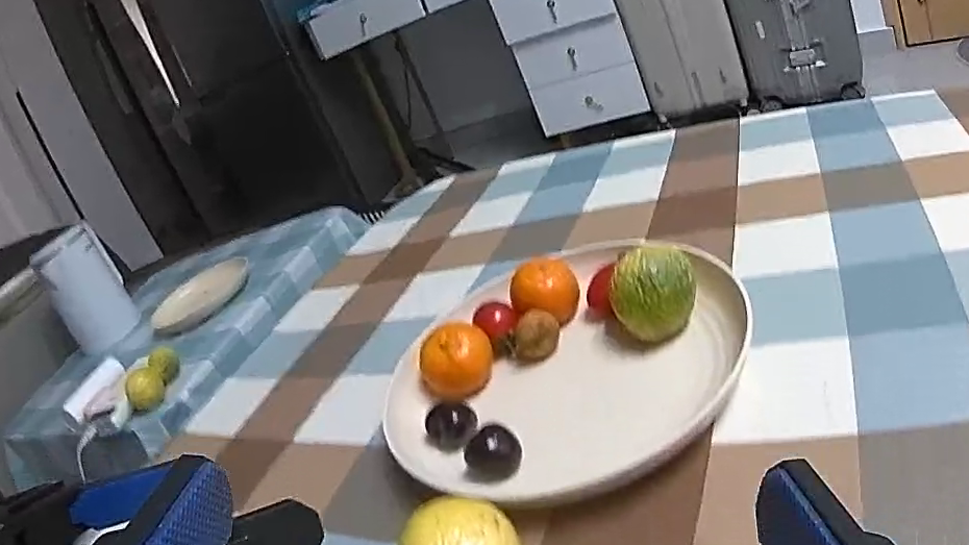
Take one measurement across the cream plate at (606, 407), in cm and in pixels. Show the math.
True span ≈ 18.5 cm
Edge pixels: (394, 455), (749, 334)
Span in the image = sqrt((749 - 394)^2 + (455 - 334)^2) = 375 px
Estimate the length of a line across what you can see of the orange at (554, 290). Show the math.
True span ≈ 4.2 cm
Edge pixels: (511, 279), (580, 297)
Span in the image = sqrt((580 - 511)^2 + (297 - 279)^2) = 71 px
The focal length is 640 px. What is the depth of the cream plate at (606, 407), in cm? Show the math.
Distance = focal length * true span / span in the image = 640 * 18.5 / 375 = 31.6 cm
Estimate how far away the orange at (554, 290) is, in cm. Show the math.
Distance = focal length * true span / span in the image = 640 * 4.2 / 71 = 37.9 cm
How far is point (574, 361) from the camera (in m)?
0.355
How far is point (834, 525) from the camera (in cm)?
8.6
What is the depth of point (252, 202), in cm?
254.2
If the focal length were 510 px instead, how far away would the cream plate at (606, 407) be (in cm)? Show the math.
Distance = focal length * true span / span in the image = 510 * 18.5 / 375 = 25.2 cm
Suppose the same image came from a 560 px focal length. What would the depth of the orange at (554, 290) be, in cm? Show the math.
Distance = focal length * true span / span in the image = 560 * 4.2 / 71 = 33.1 cm
